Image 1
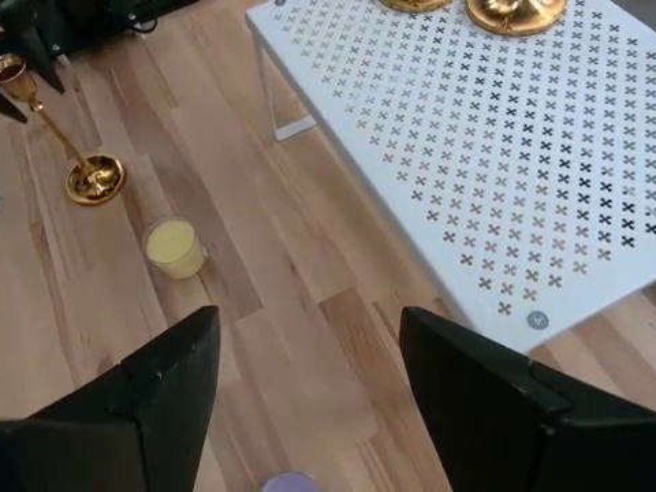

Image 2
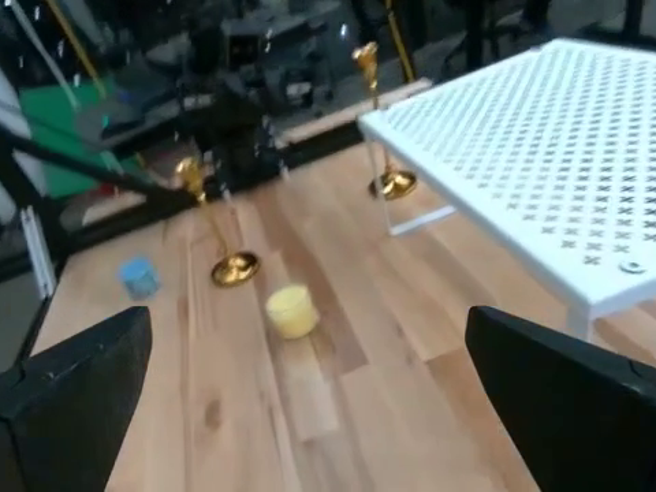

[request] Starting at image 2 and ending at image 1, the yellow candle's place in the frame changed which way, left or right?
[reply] left
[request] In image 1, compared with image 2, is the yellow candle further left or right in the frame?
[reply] left
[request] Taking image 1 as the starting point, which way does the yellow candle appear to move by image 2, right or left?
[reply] right
